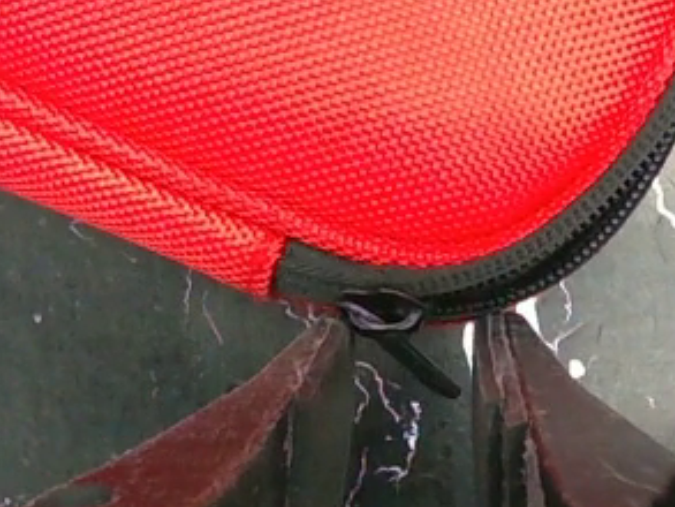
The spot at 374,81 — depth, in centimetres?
Close to 13.1 centimetres.

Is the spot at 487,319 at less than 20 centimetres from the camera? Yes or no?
Yes.

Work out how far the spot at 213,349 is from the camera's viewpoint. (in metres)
0.234 metres, roughly.

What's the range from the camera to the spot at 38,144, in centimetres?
14.0 centimetres or so.

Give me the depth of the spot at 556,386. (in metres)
That's 0.104 metres.

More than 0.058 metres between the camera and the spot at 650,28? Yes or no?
Yes.

